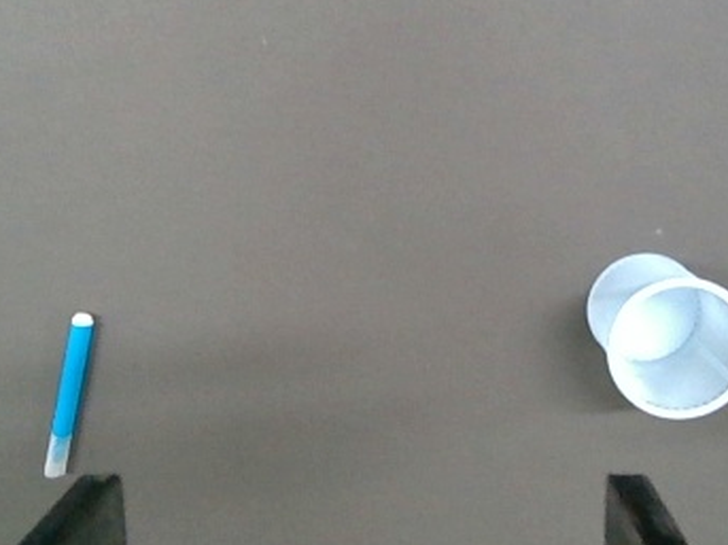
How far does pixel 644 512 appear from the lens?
0.13 meters

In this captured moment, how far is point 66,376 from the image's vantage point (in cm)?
63.3

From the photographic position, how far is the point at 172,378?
63.8 centimetres

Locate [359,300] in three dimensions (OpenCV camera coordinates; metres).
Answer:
(-0.003, 0.019, 0.609)

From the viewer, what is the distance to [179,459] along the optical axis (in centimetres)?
65.3

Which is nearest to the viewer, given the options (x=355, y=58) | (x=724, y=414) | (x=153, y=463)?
(x=355, y=58)

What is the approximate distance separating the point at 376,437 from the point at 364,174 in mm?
201

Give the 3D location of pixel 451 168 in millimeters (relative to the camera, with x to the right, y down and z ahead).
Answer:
(62, -74, 579)

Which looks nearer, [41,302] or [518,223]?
[518,223]

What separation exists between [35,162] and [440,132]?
0.972 ft

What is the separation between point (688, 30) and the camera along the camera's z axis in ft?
1.77

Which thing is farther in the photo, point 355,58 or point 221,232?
point 221,232

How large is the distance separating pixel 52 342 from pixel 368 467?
10.19 inches

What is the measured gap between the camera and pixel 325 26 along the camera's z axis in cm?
56.3

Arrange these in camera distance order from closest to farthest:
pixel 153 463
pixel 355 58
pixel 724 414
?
1. pixel 355 58
2. pixel 724 414
3. pixel 153 463

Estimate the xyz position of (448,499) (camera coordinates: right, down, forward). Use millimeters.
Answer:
(66, 173, 641)

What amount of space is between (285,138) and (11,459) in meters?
0.34

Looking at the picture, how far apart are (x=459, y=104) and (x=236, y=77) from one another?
158 millimetres

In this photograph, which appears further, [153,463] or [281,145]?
[153,463]

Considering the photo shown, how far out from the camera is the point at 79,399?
0.65 meters

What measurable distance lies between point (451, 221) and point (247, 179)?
15.0cm

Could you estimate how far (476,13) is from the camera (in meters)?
0.55

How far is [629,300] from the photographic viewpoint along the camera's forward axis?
1.633 ft
